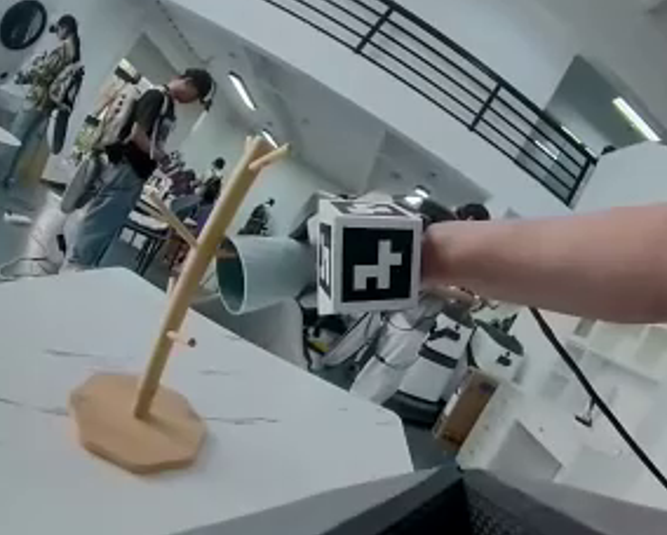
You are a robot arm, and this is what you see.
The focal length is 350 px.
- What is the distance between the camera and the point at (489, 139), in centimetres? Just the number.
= 362.2
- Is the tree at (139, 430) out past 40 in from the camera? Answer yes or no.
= no
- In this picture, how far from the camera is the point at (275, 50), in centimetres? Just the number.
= 364.2
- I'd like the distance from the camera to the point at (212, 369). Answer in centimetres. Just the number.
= 60.2
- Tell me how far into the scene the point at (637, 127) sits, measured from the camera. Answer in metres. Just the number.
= 3.284
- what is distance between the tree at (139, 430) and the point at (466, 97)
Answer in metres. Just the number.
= 4.202
